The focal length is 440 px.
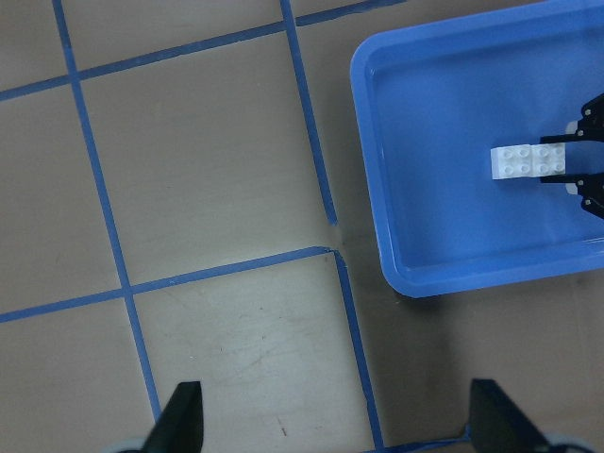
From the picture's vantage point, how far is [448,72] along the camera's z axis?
1.484ft

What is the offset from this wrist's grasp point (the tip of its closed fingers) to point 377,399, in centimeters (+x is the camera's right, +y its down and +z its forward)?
(6.7, 13.5, 32.5)

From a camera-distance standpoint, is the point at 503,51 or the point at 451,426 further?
the point at 451,426

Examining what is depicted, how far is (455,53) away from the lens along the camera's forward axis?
450 mm

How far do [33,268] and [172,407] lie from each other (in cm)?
45.3

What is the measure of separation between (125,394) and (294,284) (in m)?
0.233

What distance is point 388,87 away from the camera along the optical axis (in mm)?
456

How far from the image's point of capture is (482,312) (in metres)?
0.472

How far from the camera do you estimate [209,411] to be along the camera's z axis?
1.624 feet

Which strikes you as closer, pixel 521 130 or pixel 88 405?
pixel 521 130

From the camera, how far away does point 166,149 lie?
47.3cm

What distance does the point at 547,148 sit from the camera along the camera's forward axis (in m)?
0.433

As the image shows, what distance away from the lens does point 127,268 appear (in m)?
0.486

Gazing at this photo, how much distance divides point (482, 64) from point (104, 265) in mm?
460

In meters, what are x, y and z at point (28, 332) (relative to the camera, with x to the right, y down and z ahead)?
(-0.317, 0.122, 0.497)

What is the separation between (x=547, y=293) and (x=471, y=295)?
8.1cm

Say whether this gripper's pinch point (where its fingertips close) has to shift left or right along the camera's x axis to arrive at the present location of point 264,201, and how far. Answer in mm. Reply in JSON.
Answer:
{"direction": "left", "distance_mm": 57}

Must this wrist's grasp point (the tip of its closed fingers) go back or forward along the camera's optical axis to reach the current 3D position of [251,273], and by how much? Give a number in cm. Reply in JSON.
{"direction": "forward", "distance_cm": 31.9}

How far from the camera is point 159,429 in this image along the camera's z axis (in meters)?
0.114

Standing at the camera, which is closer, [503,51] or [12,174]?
[503,51]

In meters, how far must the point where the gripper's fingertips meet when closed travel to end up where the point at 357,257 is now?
0.317

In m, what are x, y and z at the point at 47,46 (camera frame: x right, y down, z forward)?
(-0.279, -0.193, 0.469)

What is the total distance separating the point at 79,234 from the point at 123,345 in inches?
5.28

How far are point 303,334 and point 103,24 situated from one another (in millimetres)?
398

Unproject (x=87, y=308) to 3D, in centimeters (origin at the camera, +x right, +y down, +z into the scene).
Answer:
(-24.6, 9.3, 49.1)
